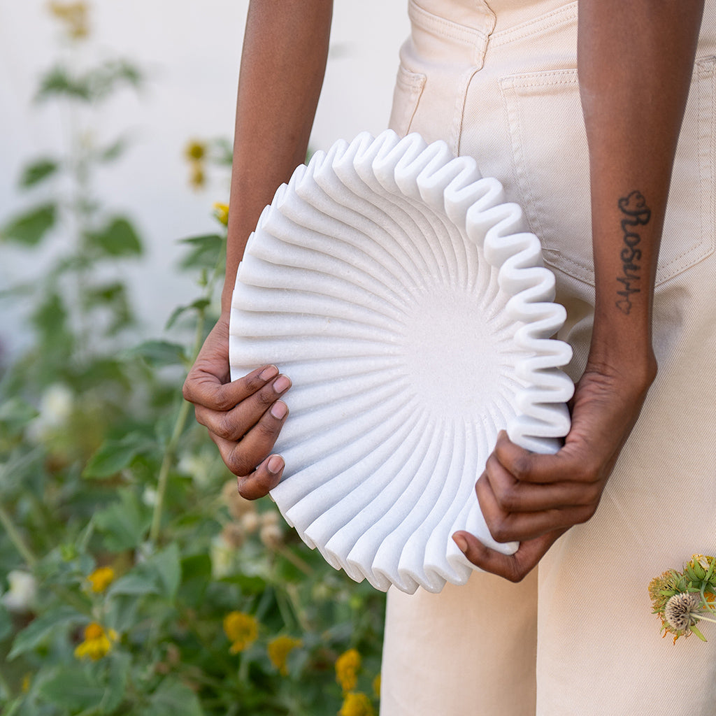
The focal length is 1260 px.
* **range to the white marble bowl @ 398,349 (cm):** 83.2
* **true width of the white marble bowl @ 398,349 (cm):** 29.5
